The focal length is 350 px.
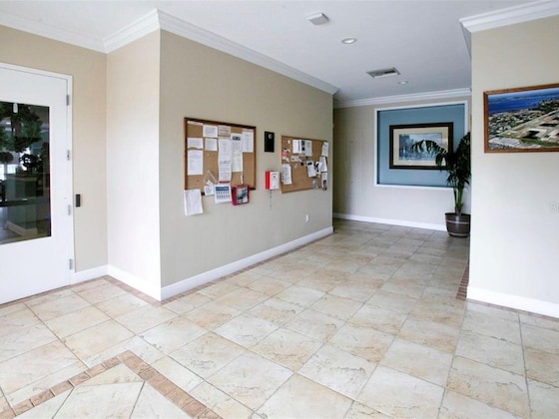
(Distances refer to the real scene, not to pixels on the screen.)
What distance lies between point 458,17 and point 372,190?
15.0 ft

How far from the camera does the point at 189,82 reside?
3.52 meters

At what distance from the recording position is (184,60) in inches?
136

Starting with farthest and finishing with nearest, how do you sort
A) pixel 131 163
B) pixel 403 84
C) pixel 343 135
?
pixel 343 135 > pixel 403 84 > pixel 131 163

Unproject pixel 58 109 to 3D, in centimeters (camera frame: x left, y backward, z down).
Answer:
(228, -356, -104)

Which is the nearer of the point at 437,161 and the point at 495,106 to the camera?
the point at 495,106

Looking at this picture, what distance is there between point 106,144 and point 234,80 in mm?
1642

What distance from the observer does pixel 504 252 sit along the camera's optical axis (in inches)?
129

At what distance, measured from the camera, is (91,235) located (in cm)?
394

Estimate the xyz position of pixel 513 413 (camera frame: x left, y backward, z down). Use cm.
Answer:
(-128, -188, 111)

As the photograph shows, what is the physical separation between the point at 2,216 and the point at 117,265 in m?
1.19

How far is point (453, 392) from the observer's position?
80.9 inches

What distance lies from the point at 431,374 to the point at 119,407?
190 centimetres

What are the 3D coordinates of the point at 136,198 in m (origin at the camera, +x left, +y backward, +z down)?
(1.49, -3.60, -0.12)

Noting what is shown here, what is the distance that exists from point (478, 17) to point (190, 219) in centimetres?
339

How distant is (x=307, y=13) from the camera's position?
3166 millimetres

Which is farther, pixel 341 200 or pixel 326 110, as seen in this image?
pixel 341 200

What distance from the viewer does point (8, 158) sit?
329cm

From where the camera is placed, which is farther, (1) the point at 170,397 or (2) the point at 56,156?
(2) the point at 56,156

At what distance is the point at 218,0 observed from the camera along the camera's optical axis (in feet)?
9.50

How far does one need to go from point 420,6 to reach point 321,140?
9.83 ft

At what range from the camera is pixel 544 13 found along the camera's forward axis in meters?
2.95

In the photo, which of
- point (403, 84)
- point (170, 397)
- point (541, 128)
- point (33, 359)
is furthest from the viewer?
point (403, 84)
